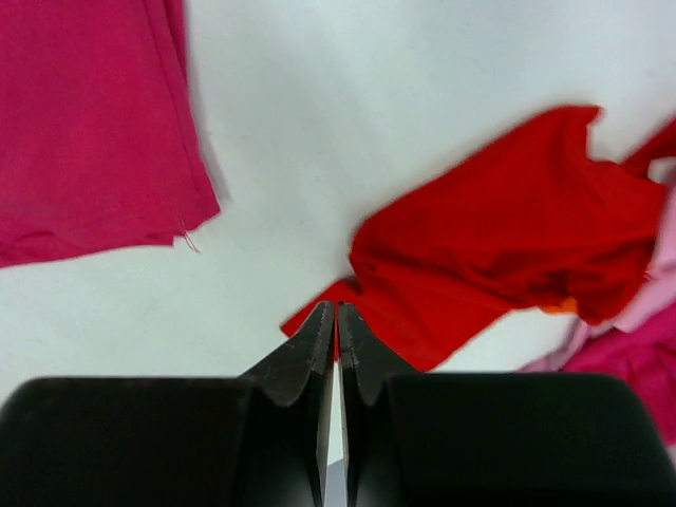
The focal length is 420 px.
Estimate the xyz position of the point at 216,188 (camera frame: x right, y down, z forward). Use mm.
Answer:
(-64, -34, 225)

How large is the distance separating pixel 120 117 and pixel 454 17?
165 mm

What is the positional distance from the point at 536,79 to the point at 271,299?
0.21 m

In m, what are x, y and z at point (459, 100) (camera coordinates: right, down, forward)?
(0.069, -0.083, 0.229)

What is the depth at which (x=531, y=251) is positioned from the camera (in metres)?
0.28

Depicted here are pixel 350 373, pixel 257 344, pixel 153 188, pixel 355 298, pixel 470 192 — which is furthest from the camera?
pixel 257 344

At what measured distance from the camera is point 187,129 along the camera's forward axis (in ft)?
0.66

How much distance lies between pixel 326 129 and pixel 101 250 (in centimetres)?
14.1

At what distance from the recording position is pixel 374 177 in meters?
0.25

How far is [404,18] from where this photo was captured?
194mm

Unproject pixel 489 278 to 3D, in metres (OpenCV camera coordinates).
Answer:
(0.115, 0.020, 0.308)

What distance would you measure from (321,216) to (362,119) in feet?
0.21

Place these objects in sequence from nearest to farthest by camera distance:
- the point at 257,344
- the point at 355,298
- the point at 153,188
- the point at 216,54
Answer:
the point at 216,54
the point at 153,188
the point at 355,298
the point at 257,344

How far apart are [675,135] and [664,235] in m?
0.07

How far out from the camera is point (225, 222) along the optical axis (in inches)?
9.45

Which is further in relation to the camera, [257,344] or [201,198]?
[257,344]

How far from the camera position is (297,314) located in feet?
1.00

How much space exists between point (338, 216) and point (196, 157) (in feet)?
0.30

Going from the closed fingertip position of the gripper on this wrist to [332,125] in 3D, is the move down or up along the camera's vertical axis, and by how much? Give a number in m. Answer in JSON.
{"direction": "up", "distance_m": 0.087}

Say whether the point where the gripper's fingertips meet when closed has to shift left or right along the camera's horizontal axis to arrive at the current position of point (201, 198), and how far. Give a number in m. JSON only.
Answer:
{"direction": "left", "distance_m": 0.072}

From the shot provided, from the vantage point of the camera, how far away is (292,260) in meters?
0.27

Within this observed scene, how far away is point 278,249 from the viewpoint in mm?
262

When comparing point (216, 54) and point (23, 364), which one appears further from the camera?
point (23, 364)

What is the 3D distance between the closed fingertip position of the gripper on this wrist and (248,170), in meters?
0.11

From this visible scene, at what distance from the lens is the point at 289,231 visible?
0.26 metres

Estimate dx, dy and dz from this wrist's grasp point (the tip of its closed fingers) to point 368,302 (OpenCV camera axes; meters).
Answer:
(0.022, 0.013, 0.129)

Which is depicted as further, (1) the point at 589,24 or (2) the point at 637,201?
(2) the point at 637,201
